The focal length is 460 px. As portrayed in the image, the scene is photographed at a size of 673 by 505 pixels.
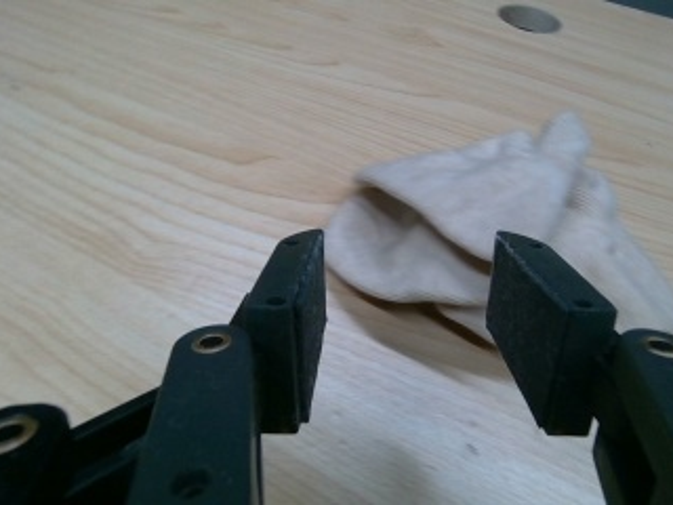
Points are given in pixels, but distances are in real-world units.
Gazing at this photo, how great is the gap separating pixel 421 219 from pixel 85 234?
0.128 metres

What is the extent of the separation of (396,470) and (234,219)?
0.113m

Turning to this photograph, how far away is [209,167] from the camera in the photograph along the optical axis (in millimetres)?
210

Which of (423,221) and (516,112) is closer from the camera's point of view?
(423,221)

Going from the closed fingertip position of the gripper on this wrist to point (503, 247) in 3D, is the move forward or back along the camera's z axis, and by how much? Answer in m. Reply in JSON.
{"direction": "back", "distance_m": 0.019}

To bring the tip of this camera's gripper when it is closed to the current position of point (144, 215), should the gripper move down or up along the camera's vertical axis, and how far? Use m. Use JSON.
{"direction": "up", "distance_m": 0.021}

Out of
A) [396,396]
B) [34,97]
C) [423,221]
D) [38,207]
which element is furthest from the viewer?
[34,97]

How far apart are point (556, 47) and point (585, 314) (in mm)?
317

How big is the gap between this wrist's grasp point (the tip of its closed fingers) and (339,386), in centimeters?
5.2

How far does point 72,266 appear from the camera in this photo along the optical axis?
6.76 inches

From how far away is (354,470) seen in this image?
130 millimetres

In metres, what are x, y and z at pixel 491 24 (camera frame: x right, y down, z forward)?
(0.116, -0.172, 0.334)

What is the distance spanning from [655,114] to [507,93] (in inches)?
3.72

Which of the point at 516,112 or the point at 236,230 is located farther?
the point at 516,112

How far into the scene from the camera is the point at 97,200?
193 mm

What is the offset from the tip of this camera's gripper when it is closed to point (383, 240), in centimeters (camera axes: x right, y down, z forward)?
(0.1, -1.1, 6.9)

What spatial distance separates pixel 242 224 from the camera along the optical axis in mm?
188

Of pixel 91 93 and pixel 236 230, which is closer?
pixel 236 230

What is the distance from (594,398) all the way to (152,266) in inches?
5.92

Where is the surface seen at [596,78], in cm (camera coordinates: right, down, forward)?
(17.3, -11.6, 29.1)

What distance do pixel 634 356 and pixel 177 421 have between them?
0.203 ft

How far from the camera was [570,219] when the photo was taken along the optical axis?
0.166m

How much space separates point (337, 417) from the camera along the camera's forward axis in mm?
139

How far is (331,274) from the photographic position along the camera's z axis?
0.174 metres

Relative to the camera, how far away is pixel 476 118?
249 millimetres

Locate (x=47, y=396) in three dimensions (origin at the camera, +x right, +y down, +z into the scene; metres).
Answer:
(-0.085, 0.042, 0.141)

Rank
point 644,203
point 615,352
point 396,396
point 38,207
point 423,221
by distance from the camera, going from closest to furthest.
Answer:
point 615,352 → point 396,396 → point 423,221 → point 38,207 → point 644,203
